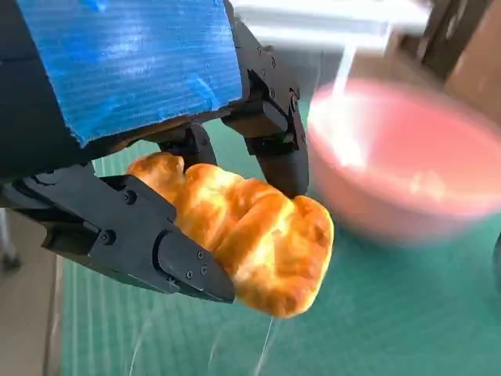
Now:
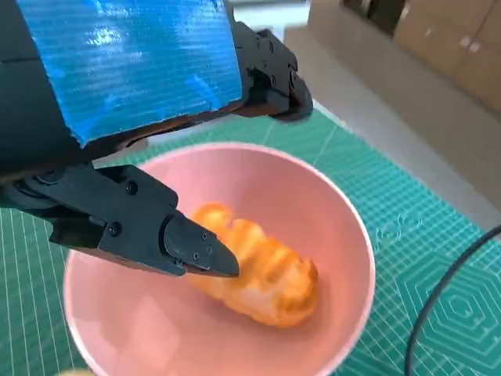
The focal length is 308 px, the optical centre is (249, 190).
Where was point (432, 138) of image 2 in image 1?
hidden
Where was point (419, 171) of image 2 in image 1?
hidden
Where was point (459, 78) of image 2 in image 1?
out of view
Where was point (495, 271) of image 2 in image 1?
out of view
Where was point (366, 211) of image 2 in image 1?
hidden
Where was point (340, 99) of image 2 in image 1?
hidden
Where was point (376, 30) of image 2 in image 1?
[429, 75]
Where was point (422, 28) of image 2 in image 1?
[476, 79]
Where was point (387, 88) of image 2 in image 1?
hidden
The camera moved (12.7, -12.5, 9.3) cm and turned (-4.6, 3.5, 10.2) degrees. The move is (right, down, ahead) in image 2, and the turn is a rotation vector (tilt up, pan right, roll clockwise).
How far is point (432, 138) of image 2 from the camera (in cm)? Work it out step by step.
Same point in image 1: hidden, so can't triangulate
Depth by eye ≈ 164.0 cm
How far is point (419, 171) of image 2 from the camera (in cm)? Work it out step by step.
Same point in image 1: hidden, so can't triangulate
Depth by eye ≈ 146.4 cm
